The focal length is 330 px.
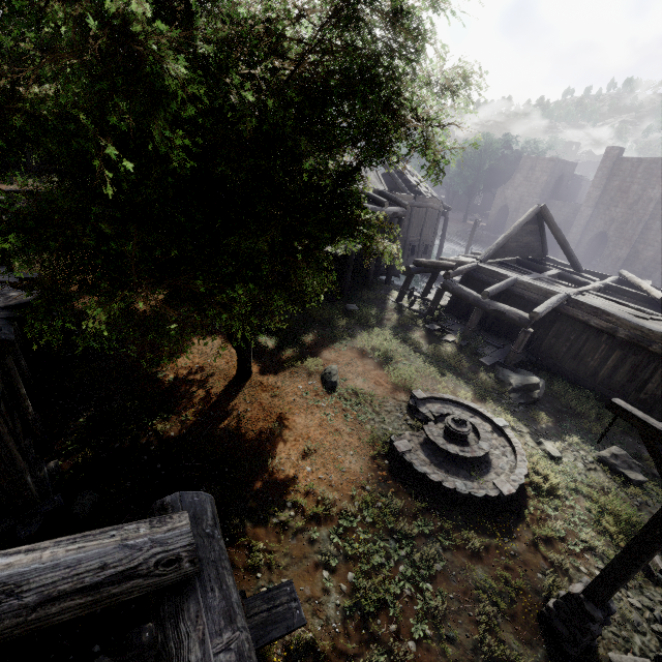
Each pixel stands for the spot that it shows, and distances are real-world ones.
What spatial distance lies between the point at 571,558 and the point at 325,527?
19.5ft

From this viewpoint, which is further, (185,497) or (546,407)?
(546,407)

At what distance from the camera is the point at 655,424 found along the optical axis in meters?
4.99

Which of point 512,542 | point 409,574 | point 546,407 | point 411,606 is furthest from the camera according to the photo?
point 546,407

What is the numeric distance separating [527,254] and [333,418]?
1811 centimetres

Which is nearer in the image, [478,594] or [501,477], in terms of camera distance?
[478,594]

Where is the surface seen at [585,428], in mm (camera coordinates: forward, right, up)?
(12219, 9412, -3608)

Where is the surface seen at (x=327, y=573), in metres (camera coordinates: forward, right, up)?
(6.71, -0.07, -4.92)

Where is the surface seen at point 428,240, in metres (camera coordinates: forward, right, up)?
(29.27, 8.64, 8.00)

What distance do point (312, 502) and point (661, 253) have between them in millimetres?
43260

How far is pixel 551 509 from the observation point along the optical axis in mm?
8930

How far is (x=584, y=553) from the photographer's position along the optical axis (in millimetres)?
8039

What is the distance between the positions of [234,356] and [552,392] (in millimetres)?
13049

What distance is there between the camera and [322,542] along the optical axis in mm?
7234

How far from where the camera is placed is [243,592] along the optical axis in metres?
4.23

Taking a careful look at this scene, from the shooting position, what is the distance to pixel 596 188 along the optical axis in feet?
119

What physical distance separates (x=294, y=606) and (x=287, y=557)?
3089mm

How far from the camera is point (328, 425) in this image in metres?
10.2

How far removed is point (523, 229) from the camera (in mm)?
19406

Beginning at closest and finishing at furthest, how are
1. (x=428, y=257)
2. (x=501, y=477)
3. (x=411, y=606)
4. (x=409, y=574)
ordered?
(x=411, y=606) → (x=409, y=574) → (x=501, y=477) → (x=428, y=257)

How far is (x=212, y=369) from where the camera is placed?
1159 centimetres

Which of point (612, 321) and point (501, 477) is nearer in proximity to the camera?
point (501, 477)

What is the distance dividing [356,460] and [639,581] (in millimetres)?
6975
